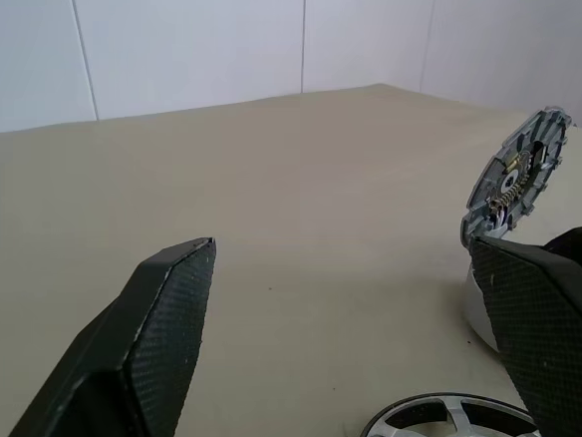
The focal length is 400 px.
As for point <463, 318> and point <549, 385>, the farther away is point <463, 318>.
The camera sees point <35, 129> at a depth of 52.5 cm.
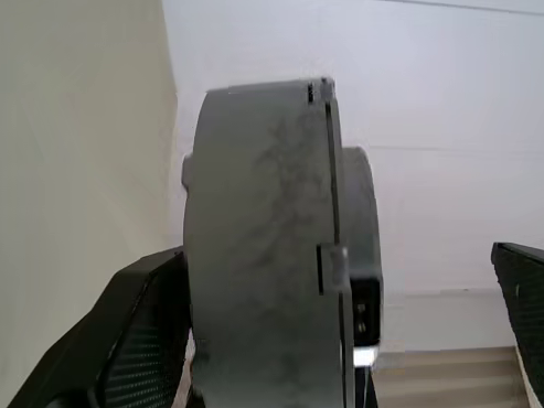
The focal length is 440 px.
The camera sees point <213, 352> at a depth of 7.7 cm.
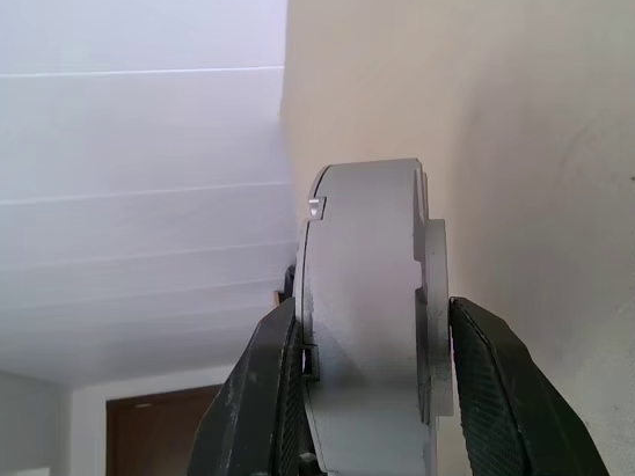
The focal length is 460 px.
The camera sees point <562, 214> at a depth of 13.2 cm.
